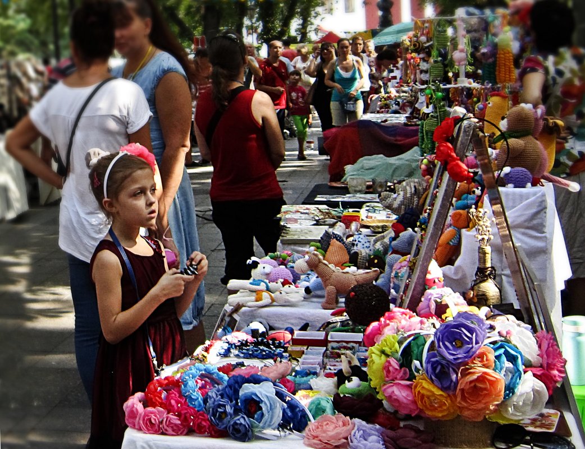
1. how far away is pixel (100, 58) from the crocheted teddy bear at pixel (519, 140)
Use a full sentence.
The direct distance between the crocheted teddy bear at pixel (519, 140) and pixel (100, 58) works out to 2.57 m.
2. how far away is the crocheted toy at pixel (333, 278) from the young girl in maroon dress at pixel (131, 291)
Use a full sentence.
The direct distance between the young girl in maroon dress at pixel (131, 291) and the crocheted toy at pixel (333, 278) works out to 1.02 m.
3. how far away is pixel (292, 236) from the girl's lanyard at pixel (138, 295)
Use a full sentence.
The direct distance between the girl's lanyard at pixel (138, 295) and pixel (292, 236) works out to 1.72 m.
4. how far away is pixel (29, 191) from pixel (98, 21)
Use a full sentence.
The direct distance between pixel (98, 21) and pixel (29, 191) works out to 0.28 m.
